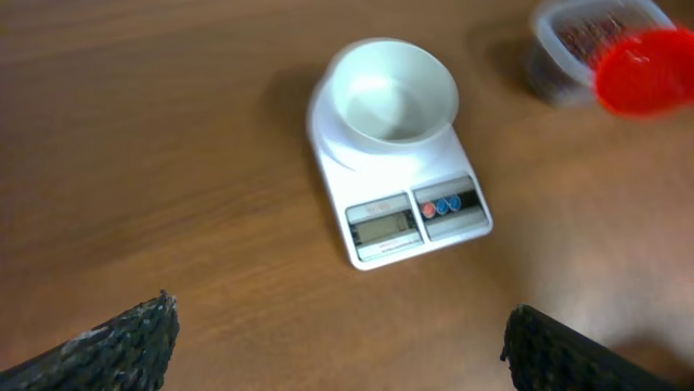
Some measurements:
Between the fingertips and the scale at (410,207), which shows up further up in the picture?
the scale at (410,207)
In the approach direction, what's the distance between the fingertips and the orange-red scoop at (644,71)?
approx. 18.2 centimetres
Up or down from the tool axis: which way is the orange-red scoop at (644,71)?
up
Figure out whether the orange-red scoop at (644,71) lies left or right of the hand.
right
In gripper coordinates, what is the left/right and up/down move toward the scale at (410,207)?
right 6.4 centimetres, down 9.5 centimetres
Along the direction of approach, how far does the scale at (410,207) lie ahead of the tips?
approx. 24.3 centimetres
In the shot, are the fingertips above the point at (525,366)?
yes
